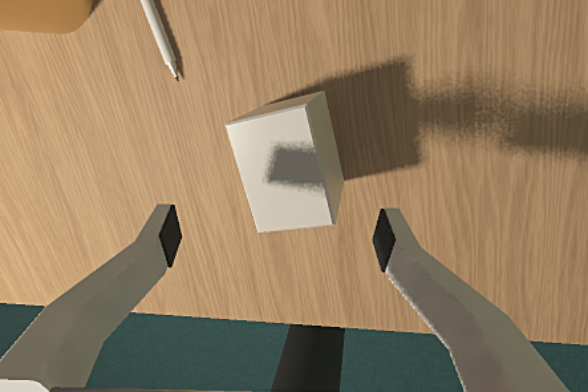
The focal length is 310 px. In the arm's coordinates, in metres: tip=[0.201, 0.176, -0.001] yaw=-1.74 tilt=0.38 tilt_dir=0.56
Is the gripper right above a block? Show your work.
Block: at (288, 164)
Going straight down, the gripper lands at: (294, 191)
Gap right in the picture ≈ -0.004 m
Gap up in the picture ≈ 0.016 m
Picture right, in the arm's axes = (cos(yaw), sin(yaw)) = (cos(-1.74), sin(-1.74)) = (-0.168, -0.986)
Picture up, in the arm's axes = (-sin(yaw), cos(yaw)) = (0.986, -0.168)
Move = gap right × picture right + gap up × picture up = -0.004 × (-0.168, -0.986) + 0.016 × (0.986, -0.168) = (0.016, 0.001) m
Goal = tip + move = (0.201, 0.176) + (0.016, 0.001) = (0.217, 0.177) m
Distance to move = √(0.016² + 0.001²) = 0.016 m
Lined up (within 0.02 m)? 0.016 < 0.02, so yes
